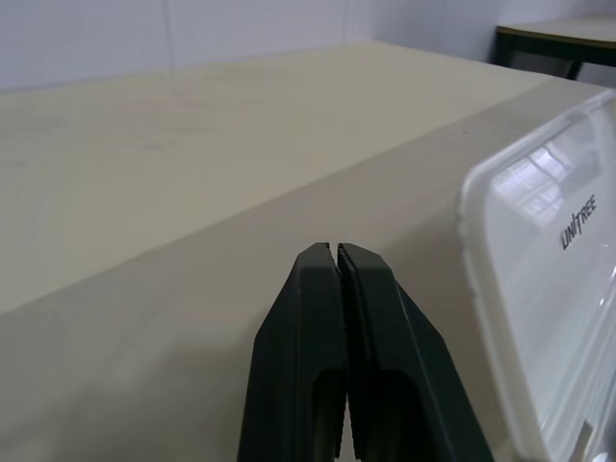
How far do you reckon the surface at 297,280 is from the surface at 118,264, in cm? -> ~16.3 cm
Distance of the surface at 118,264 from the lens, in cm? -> ~20.3 cm
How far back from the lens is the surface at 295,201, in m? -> ~0.262 m
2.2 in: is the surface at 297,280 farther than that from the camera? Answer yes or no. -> yes
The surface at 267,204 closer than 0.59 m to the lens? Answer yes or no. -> yes
